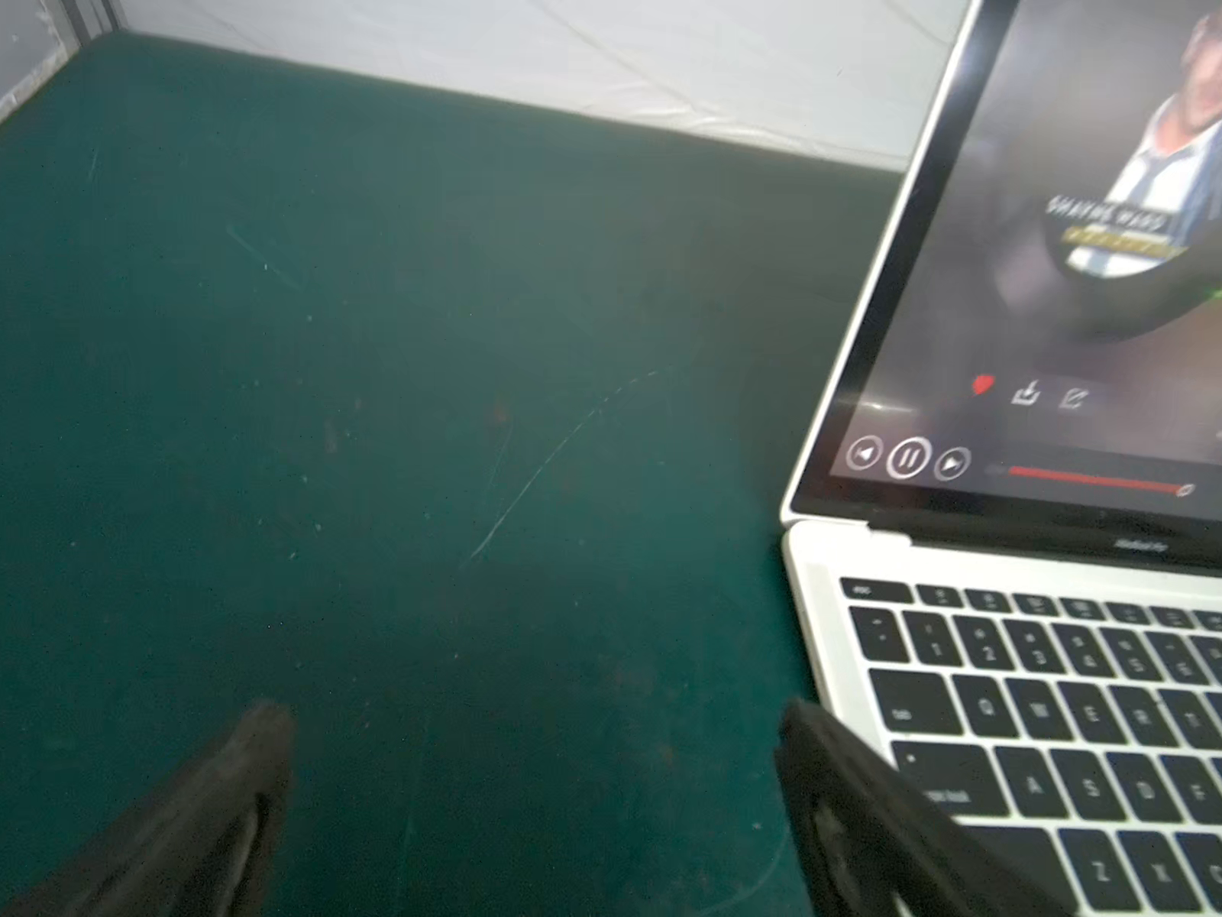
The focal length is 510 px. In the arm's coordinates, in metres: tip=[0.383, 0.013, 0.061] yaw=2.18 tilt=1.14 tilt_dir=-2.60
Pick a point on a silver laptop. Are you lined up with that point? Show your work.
Silver laptop: pixel (1029, 504)
Where the gripper would land if lowered vertically: (507, 775)
Gap right in the picture ≈ 0.175 m
Gap up in the picture ≈ 0.074 m
Picture right, in the arm's axes = (cos(yaw), sin(yaw)) = (cos(2.18), sin(2.18)) = (-0.572, 0.820)
Picture up, in the arm's axes = (-sin(yaw), cos(yaw)) = (-0.820, -0.572)
Move = gap right × picture right + gap up × picture up = 0.175 × (-0.572, 0.820) + 0.074 × (-0.820, -0.572) = (-0.161, 0.101) m
Target = tip + move = (0.383, 0.013) + (-0.161, 0.101) = (0.222, 0.114) m
Length of the move = √((-0.161)² + 0.101²) = 0.190 m
Lined up (within 0.02 m)? 0.190 ≥ 0.02, so no
